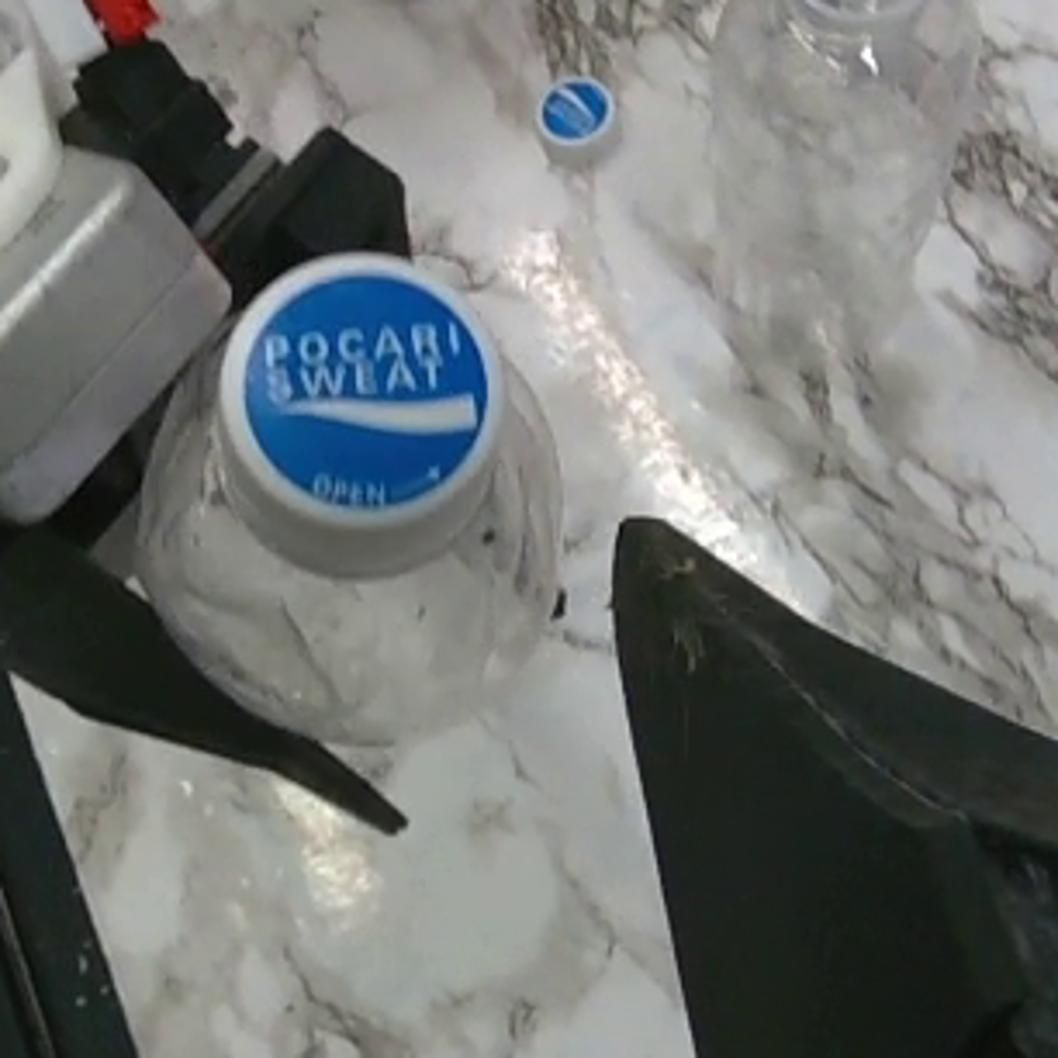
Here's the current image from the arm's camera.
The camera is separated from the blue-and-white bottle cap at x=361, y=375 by 13.3cm.
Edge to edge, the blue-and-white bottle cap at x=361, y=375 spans 2.7cm.
